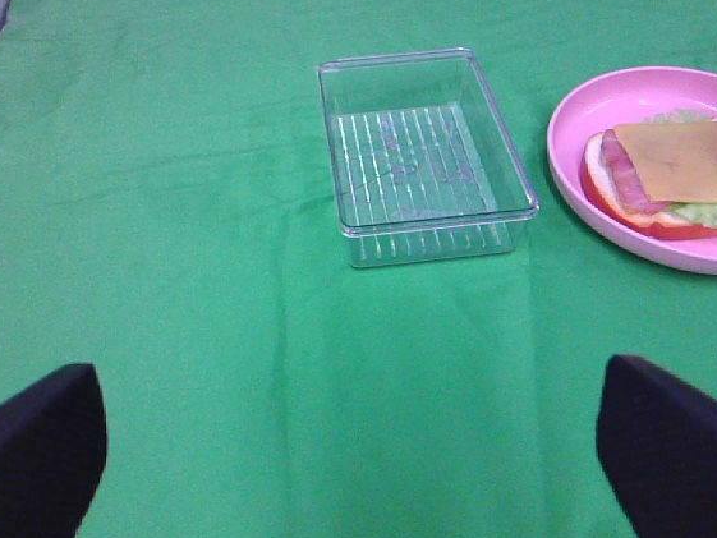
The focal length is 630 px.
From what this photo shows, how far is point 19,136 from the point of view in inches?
21.21

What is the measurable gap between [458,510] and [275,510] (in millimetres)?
99

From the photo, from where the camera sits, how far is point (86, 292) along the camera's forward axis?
439mm

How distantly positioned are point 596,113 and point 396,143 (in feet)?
0.552

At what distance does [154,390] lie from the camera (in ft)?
1.292

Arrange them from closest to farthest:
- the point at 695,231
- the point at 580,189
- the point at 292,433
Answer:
the point at 292,433, the point at 695,231, the point at 580,189

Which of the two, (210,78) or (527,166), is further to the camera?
(210,78)

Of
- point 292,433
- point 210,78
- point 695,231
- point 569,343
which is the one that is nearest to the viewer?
point 292,433

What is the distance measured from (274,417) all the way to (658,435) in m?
0.302

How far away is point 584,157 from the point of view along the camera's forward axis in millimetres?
482

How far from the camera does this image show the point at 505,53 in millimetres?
604

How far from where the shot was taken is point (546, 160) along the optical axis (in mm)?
514

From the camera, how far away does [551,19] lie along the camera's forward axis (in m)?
0.638

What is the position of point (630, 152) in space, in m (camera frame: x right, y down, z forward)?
(0.201, -0.086, 0.468)

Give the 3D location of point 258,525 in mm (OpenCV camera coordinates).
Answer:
(-53, 137, 346)

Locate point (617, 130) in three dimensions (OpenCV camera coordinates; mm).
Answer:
(198, -106, 484)

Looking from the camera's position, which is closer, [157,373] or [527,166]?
[157,373]

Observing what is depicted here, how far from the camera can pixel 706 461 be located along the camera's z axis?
92 mm

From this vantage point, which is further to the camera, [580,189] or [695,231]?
[580,189]

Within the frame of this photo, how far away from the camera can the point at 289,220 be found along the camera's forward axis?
477mm

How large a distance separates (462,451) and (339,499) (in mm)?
75

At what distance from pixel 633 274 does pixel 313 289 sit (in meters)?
0.222

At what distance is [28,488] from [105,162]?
46.7 cm
